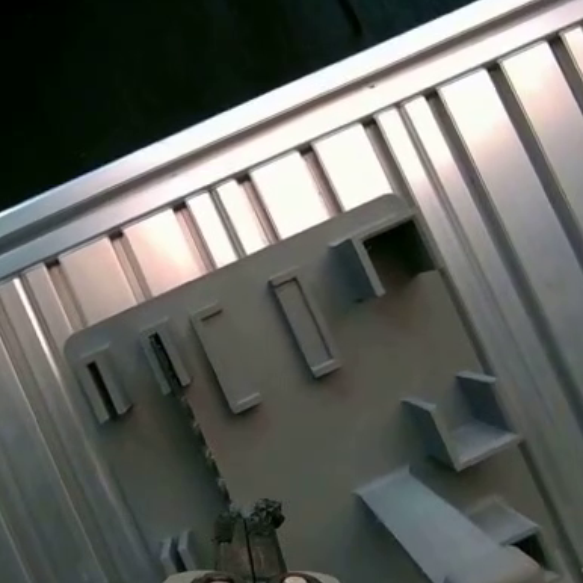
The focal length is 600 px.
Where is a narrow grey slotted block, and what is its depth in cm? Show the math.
Location: (462, 446)
Edge pixels: (423, 439), (499, 404)
Apparent span = √((499 - 423)² + (439 - 404)²) = 84 px
True span ≈ 4.1 cm
Distance from the camera = focal length × true span / apparent span = 600 × 4.1 / 84 = 29.3 cm
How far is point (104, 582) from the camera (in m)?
0.331
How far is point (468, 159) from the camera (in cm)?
34.1
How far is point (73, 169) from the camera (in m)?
1.150
